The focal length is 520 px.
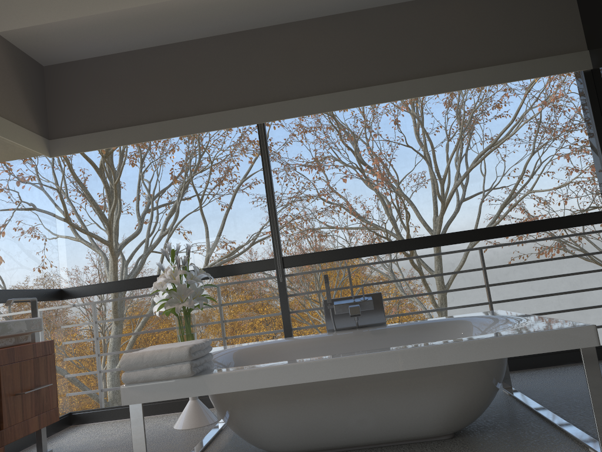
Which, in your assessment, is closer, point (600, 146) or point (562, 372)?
point (562, 372)

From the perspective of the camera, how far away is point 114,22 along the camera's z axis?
3982 mm

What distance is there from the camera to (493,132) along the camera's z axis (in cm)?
609

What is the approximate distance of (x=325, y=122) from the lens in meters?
6.37

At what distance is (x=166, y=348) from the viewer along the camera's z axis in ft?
7.24

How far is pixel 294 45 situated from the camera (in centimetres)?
431

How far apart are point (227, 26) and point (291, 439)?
10.6 feet

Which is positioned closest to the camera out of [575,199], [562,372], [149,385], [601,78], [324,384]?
[149,385]

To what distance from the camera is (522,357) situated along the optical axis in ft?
12.7

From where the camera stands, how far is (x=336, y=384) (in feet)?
7.63

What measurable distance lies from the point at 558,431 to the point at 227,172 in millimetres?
15546

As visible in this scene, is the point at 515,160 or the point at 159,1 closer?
the point at 159,1

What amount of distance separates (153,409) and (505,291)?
3.73 meters

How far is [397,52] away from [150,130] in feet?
6.96

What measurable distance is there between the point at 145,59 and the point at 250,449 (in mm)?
3227

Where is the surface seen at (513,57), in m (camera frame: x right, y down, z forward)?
(1.68, -1.29, 4.12)

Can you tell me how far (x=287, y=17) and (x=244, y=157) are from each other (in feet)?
7.77

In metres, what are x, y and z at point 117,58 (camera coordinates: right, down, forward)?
(-1.56, -1.38, 4.44)

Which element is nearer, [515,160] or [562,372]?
[562,372]

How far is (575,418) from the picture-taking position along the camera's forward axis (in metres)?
2.54

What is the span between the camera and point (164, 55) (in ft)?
14.5

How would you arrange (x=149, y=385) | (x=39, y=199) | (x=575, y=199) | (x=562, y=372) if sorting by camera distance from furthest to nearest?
(x=39, y=199) → (x=575, y=199) → (x=562, y=372) → (x=149, y=385)

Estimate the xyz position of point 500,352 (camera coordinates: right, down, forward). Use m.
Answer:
(0.79, 0.52, 2.07)
